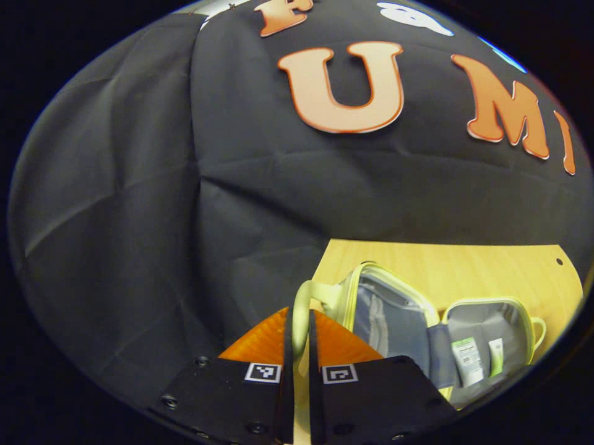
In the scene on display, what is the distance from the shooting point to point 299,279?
0.70 m

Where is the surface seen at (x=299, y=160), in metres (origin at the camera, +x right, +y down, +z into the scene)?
(0.007, -0.197, 0.528)

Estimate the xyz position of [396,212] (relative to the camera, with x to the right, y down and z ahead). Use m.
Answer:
(0.296, -0.033, 0.533)

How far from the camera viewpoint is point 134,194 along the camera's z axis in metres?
0.38

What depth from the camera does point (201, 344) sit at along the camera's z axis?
551 millimetres

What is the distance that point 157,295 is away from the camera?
43.6 centimetres

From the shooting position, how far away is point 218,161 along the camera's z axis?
0.60 metres

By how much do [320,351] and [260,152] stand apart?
575 mm

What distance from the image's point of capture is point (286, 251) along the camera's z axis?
688 mm

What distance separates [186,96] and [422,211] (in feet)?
2.85

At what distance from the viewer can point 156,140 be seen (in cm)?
41.7

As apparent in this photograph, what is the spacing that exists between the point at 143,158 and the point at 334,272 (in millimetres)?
658

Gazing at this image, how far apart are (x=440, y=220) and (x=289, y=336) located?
1.974 feet

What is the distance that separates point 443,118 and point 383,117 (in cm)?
16.8

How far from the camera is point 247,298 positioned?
0.70 meters

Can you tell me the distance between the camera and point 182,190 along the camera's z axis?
1.763 feet

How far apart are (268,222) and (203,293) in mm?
376

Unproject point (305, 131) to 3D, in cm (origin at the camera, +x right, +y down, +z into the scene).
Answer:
(2.3, -27.6, 47.9)

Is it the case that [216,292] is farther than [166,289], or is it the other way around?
[216,292]

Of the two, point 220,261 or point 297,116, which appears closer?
point 297,116

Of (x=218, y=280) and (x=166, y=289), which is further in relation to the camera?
(x=218, y=280)
